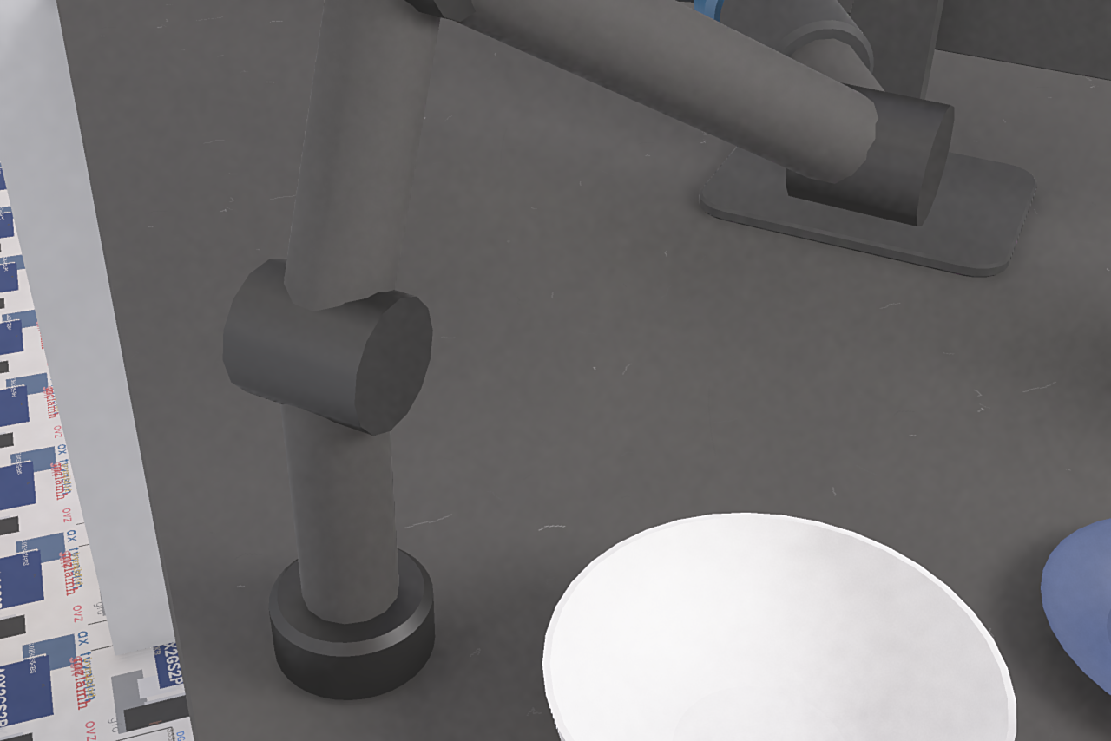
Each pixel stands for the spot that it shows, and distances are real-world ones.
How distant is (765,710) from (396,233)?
0.262m

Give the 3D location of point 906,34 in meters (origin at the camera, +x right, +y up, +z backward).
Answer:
(0.231, 0.221, -0.889)

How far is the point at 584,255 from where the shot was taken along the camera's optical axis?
914mm

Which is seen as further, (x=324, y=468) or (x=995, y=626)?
(x=995, y=626)

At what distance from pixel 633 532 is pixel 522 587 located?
0.069 m

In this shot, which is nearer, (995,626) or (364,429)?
(364,429)

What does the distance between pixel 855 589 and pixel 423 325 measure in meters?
0.232

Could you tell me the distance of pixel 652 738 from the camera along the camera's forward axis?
570 millimetres

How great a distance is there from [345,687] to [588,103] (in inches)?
25.92

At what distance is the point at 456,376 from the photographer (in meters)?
0.794

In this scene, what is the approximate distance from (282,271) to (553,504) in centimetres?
23.8

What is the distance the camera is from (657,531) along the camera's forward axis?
600 millimetres

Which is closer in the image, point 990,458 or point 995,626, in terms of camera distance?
point 995,626

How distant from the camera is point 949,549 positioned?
0.679 meters

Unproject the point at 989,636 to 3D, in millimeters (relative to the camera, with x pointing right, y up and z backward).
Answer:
(177, -109, -552)

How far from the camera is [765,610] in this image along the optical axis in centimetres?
61.4

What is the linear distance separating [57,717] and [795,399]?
4.305 feet

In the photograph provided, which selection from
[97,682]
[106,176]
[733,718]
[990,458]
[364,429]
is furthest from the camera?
[97,682]

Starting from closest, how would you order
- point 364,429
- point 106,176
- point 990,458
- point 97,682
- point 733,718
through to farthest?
point 364,429, point 733,718, point 990,458, point 106,176, point 97,682

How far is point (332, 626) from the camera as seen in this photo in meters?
0.578

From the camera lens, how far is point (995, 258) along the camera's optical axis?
904 mm

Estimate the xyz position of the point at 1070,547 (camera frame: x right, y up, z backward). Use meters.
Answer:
(0.250, -0.086, -0.655)

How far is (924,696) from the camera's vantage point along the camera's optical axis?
0.571m
